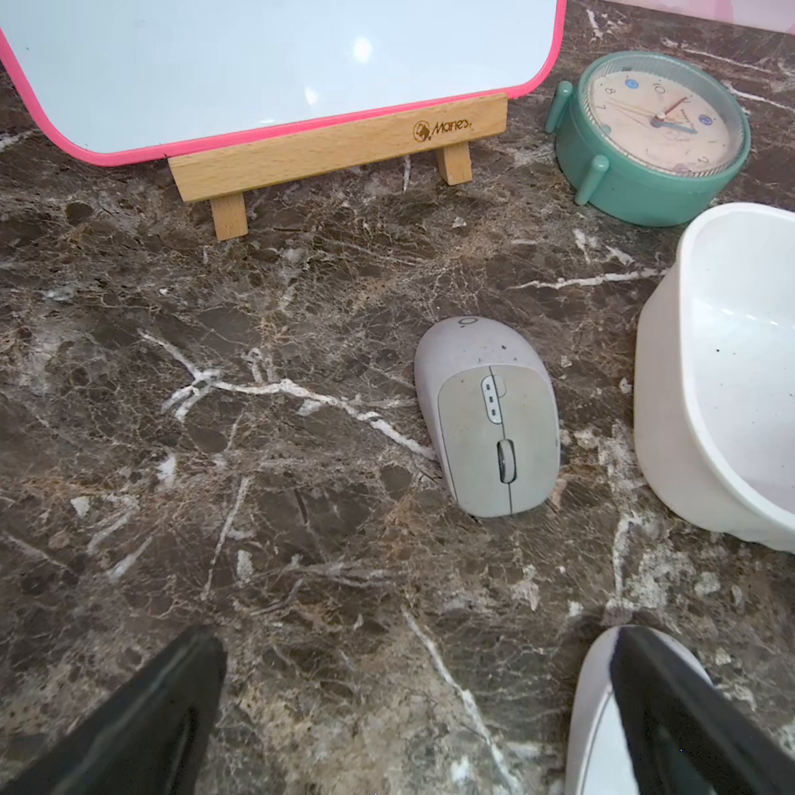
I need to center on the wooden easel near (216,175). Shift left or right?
left
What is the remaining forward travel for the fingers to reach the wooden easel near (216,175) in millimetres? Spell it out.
one hundred eighty-seven millimetres
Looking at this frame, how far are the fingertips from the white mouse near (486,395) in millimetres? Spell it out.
one hundred twenty-nine millimetres
